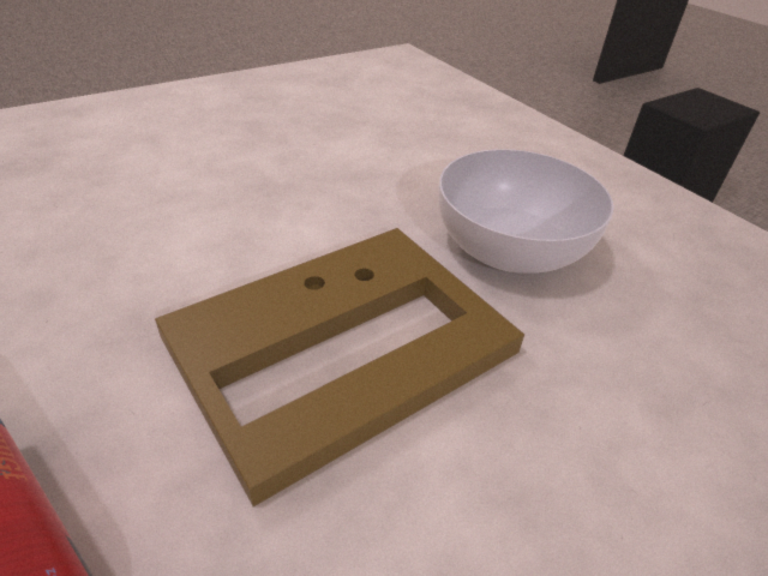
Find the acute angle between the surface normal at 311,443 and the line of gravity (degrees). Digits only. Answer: 0
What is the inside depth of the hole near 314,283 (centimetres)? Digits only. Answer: 0.7
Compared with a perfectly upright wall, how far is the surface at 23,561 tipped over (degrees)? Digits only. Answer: 57
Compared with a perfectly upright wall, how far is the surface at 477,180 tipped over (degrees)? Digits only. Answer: 23
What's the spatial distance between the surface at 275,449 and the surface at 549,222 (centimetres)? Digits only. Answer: 27.3
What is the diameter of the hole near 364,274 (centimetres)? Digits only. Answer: 1.3
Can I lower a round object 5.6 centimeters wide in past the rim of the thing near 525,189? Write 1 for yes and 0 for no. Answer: 1
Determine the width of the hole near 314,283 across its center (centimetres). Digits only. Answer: 1.3
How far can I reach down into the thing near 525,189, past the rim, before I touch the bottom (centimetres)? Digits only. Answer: 4.1
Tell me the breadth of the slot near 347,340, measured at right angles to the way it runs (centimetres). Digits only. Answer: 4.0
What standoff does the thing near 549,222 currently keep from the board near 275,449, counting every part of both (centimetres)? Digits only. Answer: 2.0
